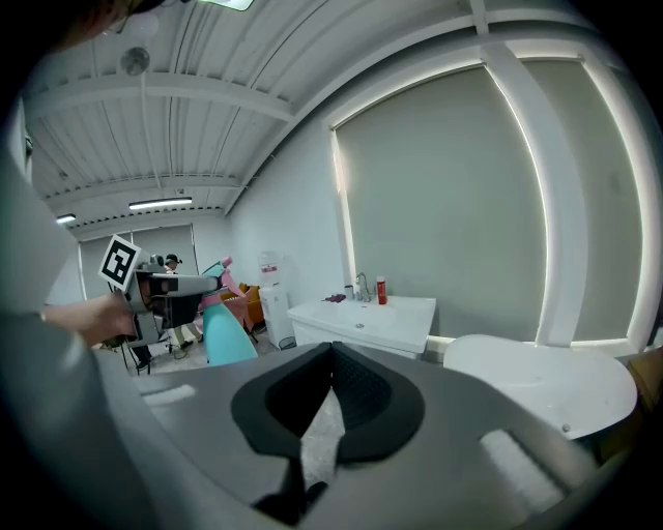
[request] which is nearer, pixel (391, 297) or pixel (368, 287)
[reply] Pixel (391, 297).
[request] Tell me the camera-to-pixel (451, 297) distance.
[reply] 38.5 in.
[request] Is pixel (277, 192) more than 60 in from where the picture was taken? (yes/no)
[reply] Yes.
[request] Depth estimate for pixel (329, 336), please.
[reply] 38.6 in.
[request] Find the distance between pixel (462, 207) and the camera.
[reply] 32.7 in.
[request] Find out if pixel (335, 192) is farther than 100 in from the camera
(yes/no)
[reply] No.
